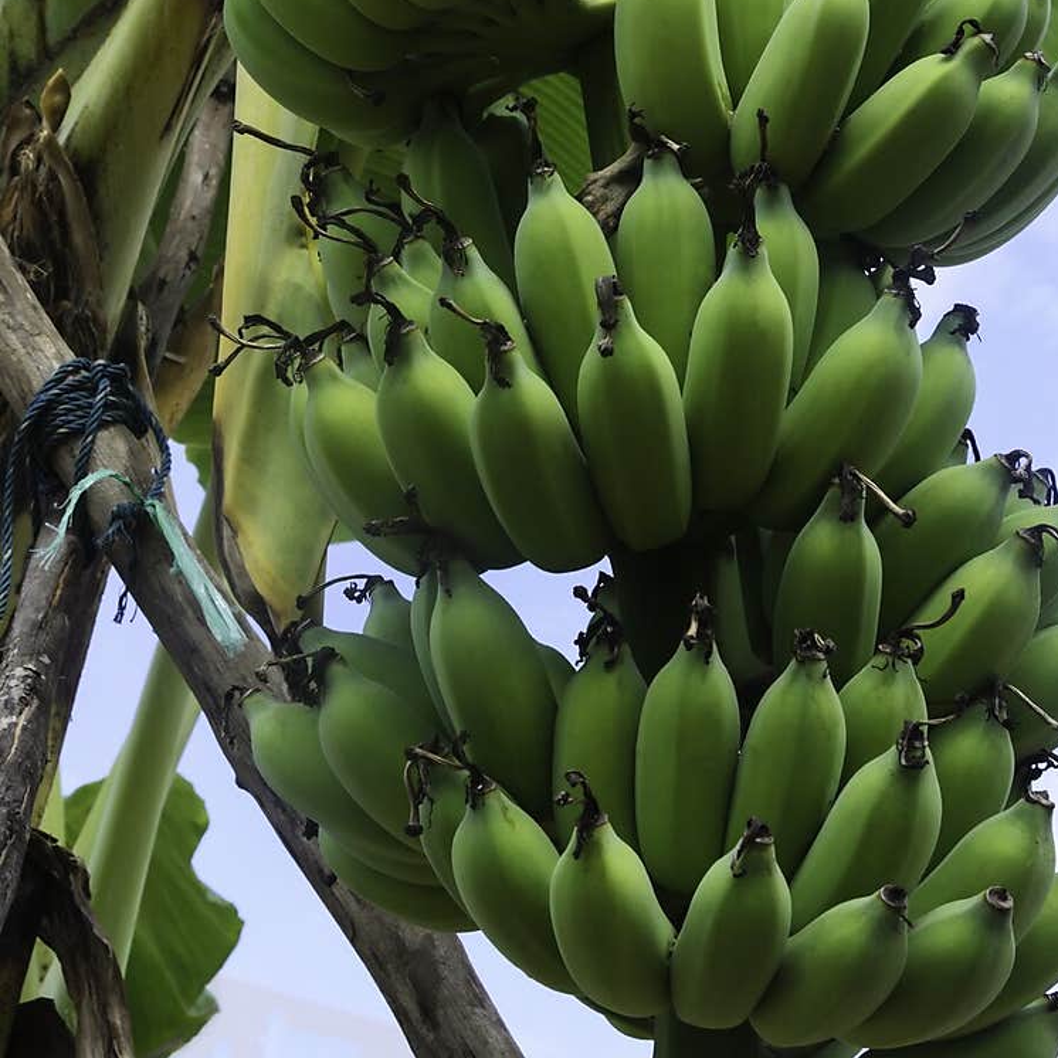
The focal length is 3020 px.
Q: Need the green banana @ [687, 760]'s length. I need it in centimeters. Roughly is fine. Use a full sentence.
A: Lengthwise, the green banana @ [687, 760] comes in at around 12cm.
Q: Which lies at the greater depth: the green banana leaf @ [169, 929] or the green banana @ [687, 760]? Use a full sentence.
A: From the camera's viewpoint, the farther of the green banana leaf @ [169, 929] and the green banana @ [687, 760] is the green banana leaf.
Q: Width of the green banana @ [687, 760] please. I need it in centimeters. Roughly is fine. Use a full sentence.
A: Edge to edge, the green banana @ [687, 760] spans 4cm.
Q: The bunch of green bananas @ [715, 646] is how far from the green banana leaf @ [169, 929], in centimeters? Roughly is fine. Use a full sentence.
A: The 3D distance between the green banana leaf @ [169, 929] and the bunch of green bananas @ [715, 646] comes to 135cm.
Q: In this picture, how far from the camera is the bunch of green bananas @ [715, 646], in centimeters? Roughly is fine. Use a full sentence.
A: The bunch of green bananas @ [715, 646] sits 120cm from the camera.
